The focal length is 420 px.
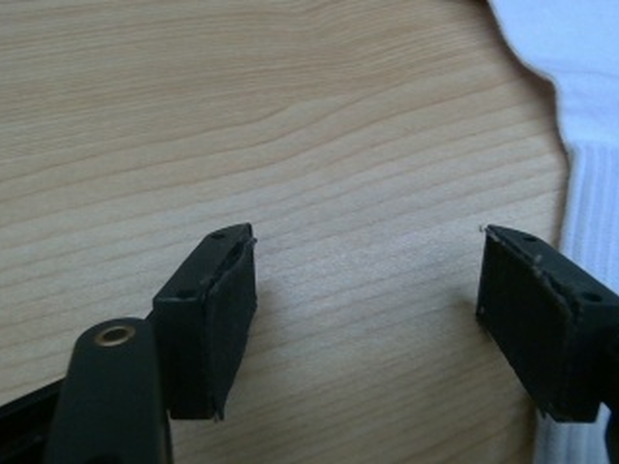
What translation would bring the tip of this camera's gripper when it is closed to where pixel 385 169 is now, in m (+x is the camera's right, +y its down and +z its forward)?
(0.009, -0.027, 0.015)

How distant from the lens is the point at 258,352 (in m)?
0.103

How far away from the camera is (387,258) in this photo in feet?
0.373

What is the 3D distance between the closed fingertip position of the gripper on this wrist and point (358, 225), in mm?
11

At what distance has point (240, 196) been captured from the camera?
0.411 ft

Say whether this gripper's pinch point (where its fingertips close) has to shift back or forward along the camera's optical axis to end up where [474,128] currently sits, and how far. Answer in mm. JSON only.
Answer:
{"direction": "forward", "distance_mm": 21}

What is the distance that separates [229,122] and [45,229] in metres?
0.062

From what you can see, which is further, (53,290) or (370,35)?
(370,35)

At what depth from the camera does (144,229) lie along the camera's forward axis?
12.1 centimetres

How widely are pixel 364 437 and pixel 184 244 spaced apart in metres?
0.068

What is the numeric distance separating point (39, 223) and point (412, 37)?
0.461 ft

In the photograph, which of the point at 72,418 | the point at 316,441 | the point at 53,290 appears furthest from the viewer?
the point at 53,290

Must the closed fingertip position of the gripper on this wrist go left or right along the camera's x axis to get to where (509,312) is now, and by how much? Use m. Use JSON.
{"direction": "right", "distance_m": 0.024}

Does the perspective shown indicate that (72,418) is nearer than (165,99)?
Yes

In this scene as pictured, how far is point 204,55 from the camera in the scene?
15.6 centimetres

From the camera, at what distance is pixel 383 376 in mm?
99

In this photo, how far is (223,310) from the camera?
0.073m

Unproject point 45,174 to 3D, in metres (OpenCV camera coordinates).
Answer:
(-0.081, -0.018, 0.132)

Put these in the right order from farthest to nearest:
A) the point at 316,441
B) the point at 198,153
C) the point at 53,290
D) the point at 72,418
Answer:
1. the point at 198,153
2. the point at 53,290
3. the point at 316,441
4. the point at 72,418

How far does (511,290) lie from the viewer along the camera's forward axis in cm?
8.0

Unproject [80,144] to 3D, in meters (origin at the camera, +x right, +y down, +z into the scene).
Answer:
(-0.073, -0.028, 0.137)

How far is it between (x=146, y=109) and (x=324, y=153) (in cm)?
6.3

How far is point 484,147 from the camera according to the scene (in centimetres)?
13.0

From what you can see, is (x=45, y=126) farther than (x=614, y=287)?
Yes

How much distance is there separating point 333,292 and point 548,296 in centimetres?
5.3

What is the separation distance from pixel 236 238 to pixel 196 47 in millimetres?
105

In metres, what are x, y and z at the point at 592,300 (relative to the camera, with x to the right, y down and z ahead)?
(0.046, 0.011, 0.066)
